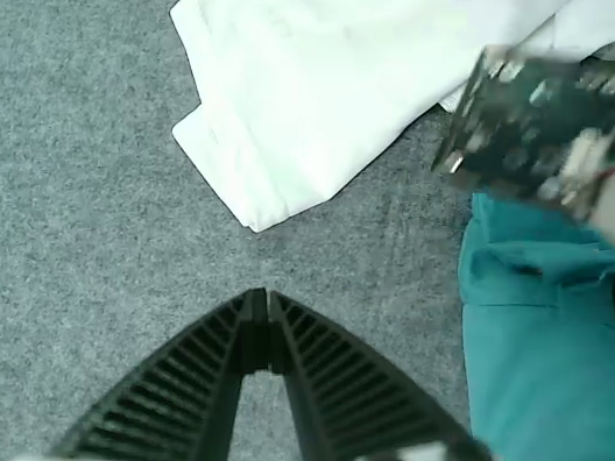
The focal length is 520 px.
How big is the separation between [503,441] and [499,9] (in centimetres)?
20.0

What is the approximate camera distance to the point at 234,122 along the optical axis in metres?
0.299

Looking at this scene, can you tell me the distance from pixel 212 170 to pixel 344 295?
0.340 feet

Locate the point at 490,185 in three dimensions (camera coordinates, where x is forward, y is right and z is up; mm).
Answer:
(127, 44, 11)

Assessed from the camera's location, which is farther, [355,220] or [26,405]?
[26,405]

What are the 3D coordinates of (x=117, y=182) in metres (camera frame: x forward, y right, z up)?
(0.326, -0.119, 0.030)

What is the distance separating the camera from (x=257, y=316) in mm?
126

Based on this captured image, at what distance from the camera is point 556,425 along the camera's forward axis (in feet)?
0.817

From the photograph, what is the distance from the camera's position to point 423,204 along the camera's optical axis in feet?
0.927

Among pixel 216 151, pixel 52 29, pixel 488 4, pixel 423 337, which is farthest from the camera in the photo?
pixel 52 29

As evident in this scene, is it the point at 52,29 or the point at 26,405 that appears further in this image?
the point at 52,29

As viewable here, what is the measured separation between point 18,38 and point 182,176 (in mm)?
168

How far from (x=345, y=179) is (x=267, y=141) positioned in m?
0.050

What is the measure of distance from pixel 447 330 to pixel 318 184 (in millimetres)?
102

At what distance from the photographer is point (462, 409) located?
0.263 metres

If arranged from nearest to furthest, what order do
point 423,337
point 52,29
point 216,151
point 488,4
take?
point 488,4, point 423,337, point 216,151, point 52,29

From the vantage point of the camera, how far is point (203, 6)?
1.019 feet

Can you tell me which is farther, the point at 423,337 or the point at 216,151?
the point at 216,151

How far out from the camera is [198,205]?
1.022 ft

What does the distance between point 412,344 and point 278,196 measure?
107 millimetres

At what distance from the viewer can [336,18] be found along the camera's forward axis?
0.277 meters

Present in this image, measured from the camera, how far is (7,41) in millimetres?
363

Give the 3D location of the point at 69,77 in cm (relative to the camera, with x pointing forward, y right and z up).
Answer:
(34.6, -15.9, 10.2)
